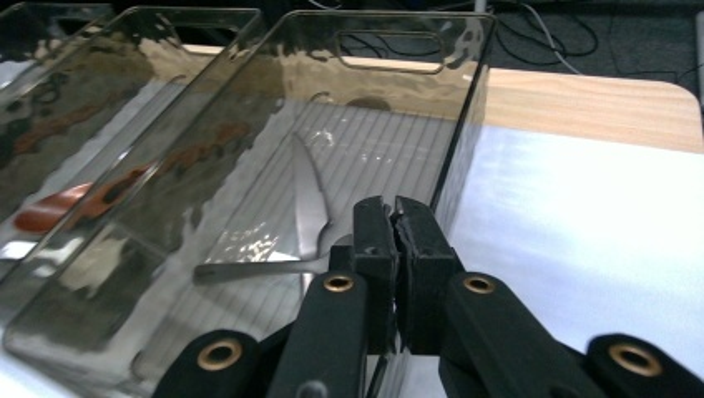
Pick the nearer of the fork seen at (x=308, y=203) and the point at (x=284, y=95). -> the fork seen at (x=308, y=203)
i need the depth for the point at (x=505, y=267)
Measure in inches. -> approximately 8 in
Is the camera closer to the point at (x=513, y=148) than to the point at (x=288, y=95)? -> yes
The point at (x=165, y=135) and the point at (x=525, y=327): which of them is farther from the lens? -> the point at (x=165, y=135)
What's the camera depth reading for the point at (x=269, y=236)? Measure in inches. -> approximately 10 in
